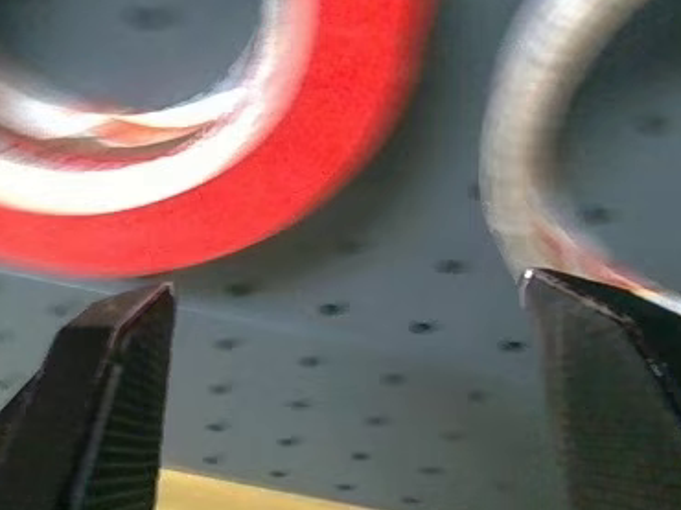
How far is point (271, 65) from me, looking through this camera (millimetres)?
129
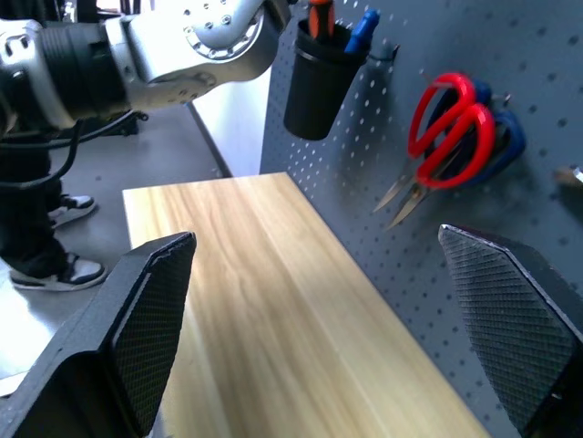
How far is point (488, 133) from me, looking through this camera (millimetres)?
263
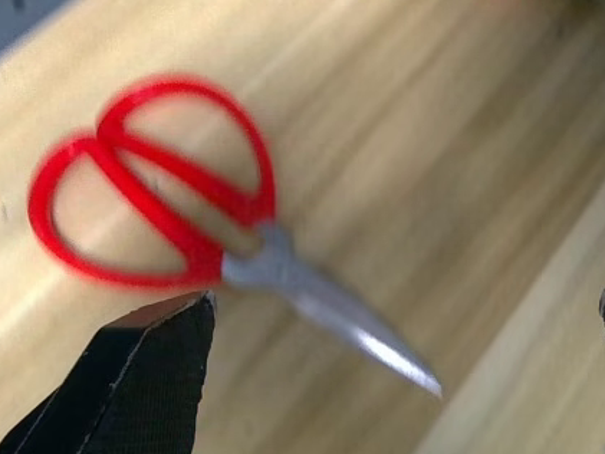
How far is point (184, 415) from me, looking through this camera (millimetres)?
88
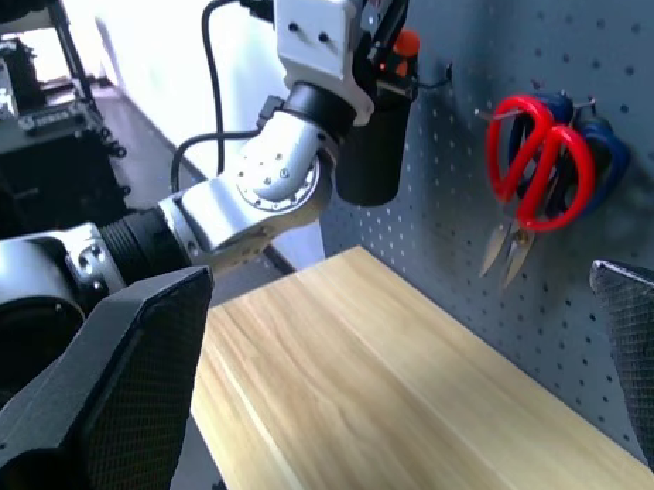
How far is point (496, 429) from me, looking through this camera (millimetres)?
488
